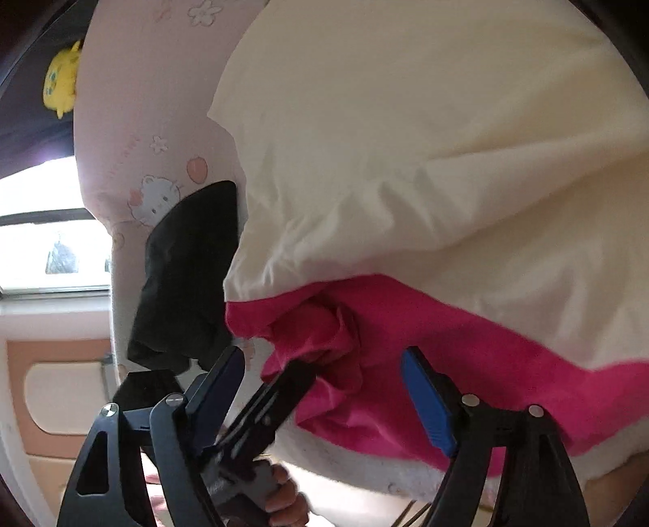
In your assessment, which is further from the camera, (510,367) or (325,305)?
(325,305)

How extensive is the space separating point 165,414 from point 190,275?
23.8 centimetres

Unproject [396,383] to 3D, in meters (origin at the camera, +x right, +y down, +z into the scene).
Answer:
(0.044, 0.066, 0.137)

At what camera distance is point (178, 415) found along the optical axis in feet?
0.215

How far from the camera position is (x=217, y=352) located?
11.69 inches

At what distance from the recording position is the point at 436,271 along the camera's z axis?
113 millimetres

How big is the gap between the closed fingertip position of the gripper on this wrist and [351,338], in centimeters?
2.0

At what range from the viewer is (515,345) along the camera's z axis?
0.286 feet

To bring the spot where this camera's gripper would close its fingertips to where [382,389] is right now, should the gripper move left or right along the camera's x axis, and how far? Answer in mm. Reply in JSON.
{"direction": "right", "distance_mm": 35}

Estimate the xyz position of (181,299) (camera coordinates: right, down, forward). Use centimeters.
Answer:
(-17.0, 3.0, 26.4)

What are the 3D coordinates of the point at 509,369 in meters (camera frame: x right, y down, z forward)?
(0.088, 0.045, 0.088)

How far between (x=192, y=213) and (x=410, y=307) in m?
0.295

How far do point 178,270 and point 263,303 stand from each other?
0.187m

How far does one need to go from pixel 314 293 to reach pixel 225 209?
21.0cm

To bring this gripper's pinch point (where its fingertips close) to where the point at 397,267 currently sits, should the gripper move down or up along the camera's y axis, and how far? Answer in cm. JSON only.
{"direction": "up", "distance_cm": 4.0}

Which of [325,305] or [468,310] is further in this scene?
[325,305]

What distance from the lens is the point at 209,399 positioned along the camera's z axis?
0.260ft

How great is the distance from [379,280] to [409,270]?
22mm

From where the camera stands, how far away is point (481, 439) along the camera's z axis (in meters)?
0.053

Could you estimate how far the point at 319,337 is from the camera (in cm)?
14.1

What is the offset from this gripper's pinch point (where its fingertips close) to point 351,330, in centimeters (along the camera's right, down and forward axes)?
(1.5, -0.3, 1.5)

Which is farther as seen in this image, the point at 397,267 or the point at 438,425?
the point at 397,267

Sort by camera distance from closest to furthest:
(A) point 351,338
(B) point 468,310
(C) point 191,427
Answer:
(C) point 191,427 → (B) point 468,310 → (A) point 351,338

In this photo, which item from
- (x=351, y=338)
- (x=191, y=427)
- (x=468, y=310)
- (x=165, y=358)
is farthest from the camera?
(x=165, y=358)

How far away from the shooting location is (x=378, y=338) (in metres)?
0.138

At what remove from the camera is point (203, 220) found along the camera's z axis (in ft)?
0.951
